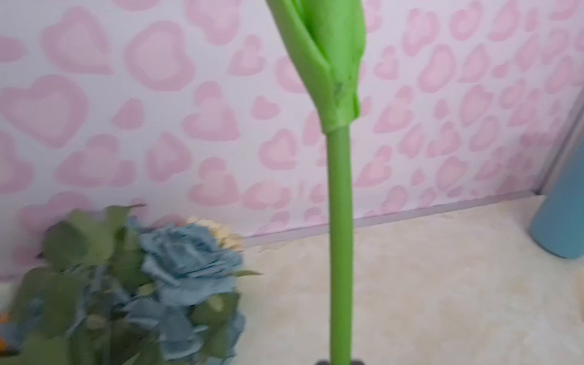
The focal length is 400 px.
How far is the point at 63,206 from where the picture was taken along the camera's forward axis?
496 millimetres

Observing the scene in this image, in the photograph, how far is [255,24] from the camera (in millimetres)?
454

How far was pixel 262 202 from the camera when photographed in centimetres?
60.1

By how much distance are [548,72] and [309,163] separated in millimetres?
476

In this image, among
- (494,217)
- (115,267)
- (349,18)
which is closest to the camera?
(349,18)

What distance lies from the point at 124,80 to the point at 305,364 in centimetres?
34.7

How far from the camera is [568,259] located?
2.178ft

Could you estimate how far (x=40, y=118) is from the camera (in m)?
0.43

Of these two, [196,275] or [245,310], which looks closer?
[196,275]

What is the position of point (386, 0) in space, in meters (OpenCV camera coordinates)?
(0.123, -0.220, 0.495)

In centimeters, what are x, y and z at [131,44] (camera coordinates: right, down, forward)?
(-16.1, -13.3, 42.4)

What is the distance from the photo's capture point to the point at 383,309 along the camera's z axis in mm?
531

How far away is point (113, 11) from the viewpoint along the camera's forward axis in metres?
0.40

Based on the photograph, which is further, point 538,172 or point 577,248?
point 538,172

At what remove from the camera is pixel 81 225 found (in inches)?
14.44

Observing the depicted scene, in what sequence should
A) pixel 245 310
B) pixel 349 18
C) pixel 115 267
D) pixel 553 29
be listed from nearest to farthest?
1. pixel 349 18
2. pixel 115 267
3. pixel 245 310
4. pixel 553 29

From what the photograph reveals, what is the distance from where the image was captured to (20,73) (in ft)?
1.33

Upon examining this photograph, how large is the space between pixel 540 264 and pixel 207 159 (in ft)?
1.84

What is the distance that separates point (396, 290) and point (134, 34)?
0.44m

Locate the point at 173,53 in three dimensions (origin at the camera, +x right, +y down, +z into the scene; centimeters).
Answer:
(-12.5, -13.1, 44.3)

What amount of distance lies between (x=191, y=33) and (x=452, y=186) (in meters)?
0.54

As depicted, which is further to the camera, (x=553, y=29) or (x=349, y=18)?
(x=553, y=29)

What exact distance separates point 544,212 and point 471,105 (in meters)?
0.22
